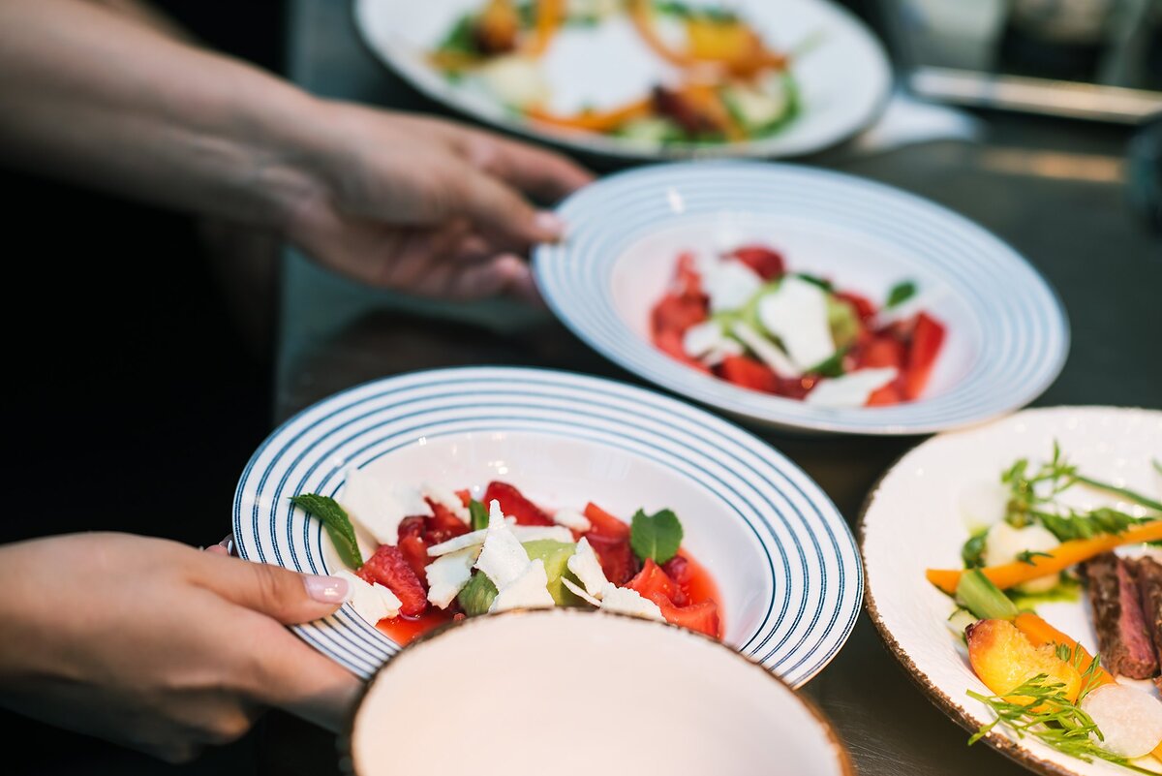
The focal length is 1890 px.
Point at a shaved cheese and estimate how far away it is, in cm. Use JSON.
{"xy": [798, 321], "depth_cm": 94.5}
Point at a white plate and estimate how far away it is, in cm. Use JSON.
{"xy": [573, 470], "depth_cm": 82.5}
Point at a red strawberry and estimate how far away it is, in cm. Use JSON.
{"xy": [395, 578], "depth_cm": 75.0}
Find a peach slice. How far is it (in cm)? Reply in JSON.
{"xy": [1016, 660], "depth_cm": 74.2}
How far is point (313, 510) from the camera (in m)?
0.751
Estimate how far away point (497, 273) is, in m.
0.981
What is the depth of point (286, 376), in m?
0.911
